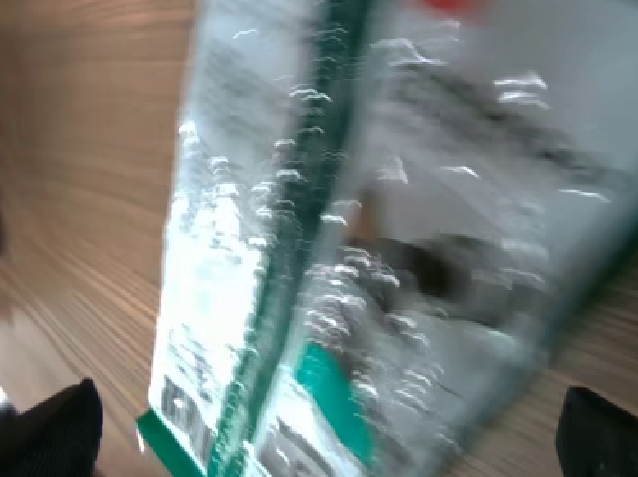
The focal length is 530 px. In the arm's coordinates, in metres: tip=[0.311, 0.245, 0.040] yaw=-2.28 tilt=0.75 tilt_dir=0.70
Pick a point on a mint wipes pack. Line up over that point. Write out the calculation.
Mint wipes pack: pixel (471, 84)
Spot straight below the gripper: (471, 311)
Offset right in the image ≈ -0.004 m
Offset up in the image ≈ 0.054 m
Image right, in the arm's axes = (cos(yaw), sin(yaw)) = (cos(-2.28), sin(-2.28)) = (-0.651, -0.759)
Image up, in the arm's axes = (-sin(yaw), cos(yaw)) = (0.759, -0.651)
Move = offset right * image right + offset up * image up = -0.004 * (-0.651, -0.759) + 0.054 * (0.759, -0.651) = (0.044, -0.032) m
Target = tip + move = (0.311, 0.245) + (0.044, -0.032) = (0.355, 0.213) m
Length of the move = sqrt(0.044^2 + (-0.032)^2) = 0.054 m
Lined up already (within 0.02 m)? 0.054 >= 0.02, so no
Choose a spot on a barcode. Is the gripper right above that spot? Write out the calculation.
Barcode: pixel (179, 408)
Spot straight below the gripper: (471, 311)
Offset right in the image ≈ -0.156 m
Offset up in the image ≈ -0.115 m
Image right, in the arm's axes = (cos(yaw), sin(yaw)) = (cos(-2.28), sin(-2.28)) = (-0.651, -0.759)
Image up, in the arm's axes = (-sin(yaw), cos(yaw)) = (0.759, -0.651)
Move = offset right * image right + offset up * image up = -0.156 * (-0.651, -0.759) + (-0.115) * (0.759, -0.651) = (0.014, 0.193) m
Target = tip + move = (0.311, 0.245) + (0.014, 0.193) = (0.325, 0.438) m
Length of the move = sqrt(0.014^2 + 0.193^2) = 0.194 m
Lined up (within 0.02 m)? 0.194 >= 0.02, so no
